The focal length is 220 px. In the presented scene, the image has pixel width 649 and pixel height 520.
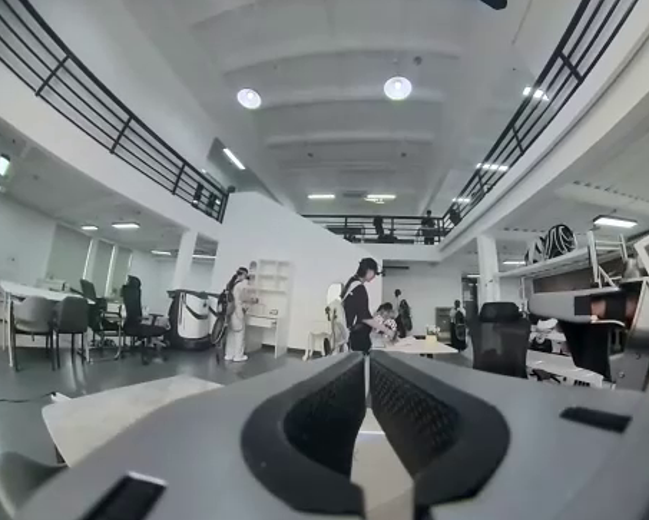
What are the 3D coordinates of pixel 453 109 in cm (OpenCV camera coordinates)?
(306.3, -371.7, 395.5)

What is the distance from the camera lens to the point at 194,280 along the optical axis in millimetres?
6841

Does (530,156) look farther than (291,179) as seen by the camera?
No

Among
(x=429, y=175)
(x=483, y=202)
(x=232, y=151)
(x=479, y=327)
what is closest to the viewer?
(x=479, y=327)

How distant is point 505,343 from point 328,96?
19.230ft

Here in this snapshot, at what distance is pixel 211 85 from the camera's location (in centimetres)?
400.5

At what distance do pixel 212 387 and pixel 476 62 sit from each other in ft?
19.723

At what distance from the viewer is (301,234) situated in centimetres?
465.7

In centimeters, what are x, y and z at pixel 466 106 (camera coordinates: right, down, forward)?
(332.3, -372.9, 374.9)

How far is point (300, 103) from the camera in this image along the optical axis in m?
4.813

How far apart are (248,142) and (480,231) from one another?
642.1 centimetres

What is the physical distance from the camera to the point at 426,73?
334.5 centimetres

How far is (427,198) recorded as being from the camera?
23.870 feet

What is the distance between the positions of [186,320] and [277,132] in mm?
5459

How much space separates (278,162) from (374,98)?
13.384 ft

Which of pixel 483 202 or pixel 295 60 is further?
pixel 295 60

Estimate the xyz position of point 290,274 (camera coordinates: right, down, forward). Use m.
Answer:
(-0.706, 0.297, 4.474)

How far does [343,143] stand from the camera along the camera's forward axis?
6016 millimetres

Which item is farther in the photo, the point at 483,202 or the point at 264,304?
the point at 264,304

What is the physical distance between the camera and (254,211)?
5032mm

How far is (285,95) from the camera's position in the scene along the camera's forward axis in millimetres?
4590

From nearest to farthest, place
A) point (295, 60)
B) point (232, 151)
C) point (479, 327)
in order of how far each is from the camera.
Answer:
1. point (479, 327)
2. point (295, 60)
3. point (232, 151)

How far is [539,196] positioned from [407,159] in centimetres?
507.9
